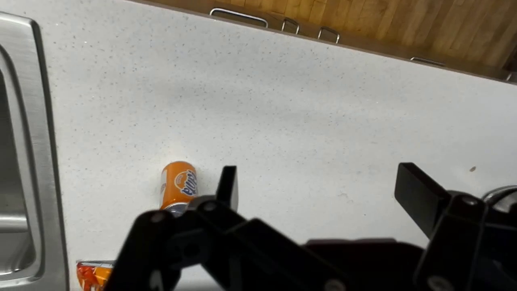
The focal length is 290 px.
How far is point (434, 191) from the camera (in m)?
0.126
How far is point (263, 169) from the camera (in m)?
0.542
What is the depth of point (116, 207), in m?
0.506
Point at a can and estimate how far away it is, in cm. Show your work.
Position in the image: (178, 190)
Edges: (160, 188), (196, 189)
Span in pixels = sqrt((196 - 160)^2 + (189 - 188)^2) = 36 px
Actual span: about 5.4 cm
Depth = focal length * actual span / span in pixels = 290 * 5.4 / 36 = 43.5 cm
